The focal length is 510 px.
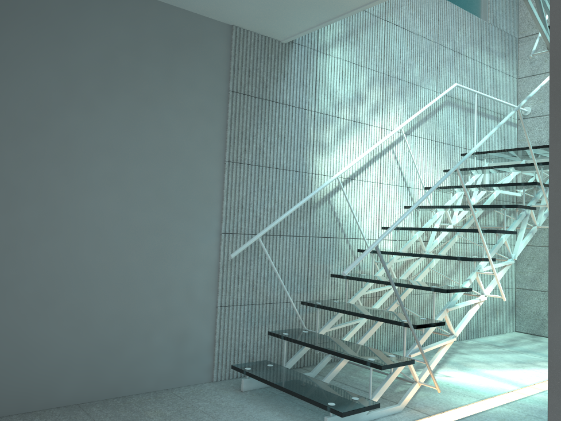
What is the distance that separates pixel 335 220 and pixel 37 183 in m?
1.84

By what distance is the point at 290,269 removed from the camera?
3.14 meters

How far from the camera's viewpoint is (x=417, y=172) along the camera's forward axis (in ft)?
12.4

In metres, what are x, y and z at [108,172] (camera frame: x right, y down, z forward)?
(-0.83, -0.19, 2.46)

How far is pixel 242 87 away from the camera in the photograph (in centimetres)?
292

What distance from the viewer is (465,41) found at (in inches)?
172

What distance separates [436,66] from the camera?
4.09 meters

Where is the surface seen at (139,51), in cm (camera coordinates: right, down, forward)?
(-72, -81, 255)

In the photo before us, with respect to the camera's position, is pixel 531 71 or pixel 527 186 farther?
pixel 531 71

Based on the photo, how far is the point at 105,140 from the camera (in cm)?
245

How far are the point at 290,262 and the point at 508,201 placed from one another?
2.68m

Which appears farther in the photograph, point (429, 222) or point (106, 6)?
point (429, 222)

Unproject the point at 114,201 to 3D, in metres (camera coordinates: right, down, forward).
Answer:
(-0.81, -0.04, 2.48)

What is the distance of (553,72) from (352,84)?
98.9 inches

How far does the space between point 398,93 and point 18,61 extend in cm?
260

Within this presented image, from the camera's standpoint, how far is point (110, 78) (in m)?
2.46

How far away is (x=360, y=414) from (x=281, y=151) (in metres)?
1.54

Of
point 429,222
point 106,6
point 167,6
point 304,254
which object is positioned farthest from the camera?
point 429,222

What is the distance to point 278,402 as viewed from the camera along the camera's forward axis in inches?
99.4

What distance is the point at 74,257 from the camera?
2.36 meters

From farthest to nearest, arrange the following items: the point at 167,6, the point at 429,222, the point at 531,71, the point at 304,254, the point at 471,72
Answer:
the point at 531,71 > the point at 471,72 > the point at 429,222 > the point at 304,254 > the point at 167,6

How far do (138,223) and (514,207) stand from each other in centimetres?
215

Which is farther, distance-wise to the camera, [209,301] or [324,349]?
[209,301]
